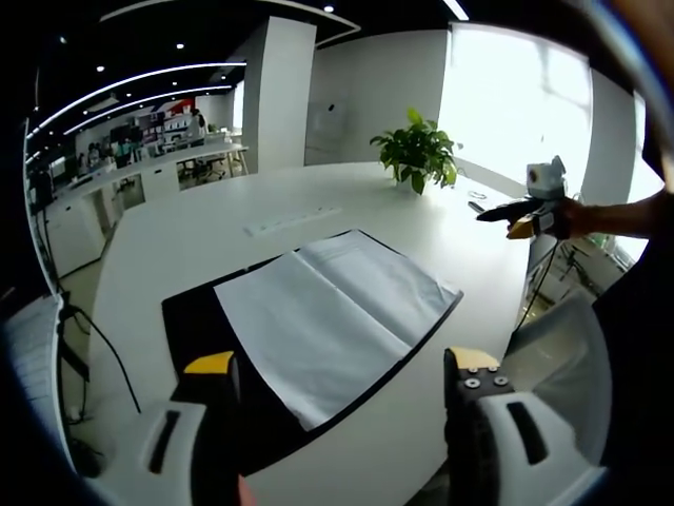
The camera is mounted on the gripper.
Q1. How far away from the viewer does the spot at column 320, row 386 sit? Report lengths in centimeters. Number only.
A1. 23.4

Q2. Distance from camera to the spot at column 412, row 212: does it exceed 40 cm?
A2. yes

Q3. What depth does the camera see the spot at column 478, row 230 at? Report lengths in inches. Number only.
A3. 27.1

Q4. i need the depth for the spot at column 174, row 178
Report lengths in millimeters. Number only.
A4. 1653

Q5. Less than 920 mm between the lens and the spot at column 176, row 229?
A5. yes

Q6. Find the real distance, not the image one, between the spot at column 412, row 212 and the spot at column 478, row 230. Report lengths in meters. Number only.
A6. 0.261

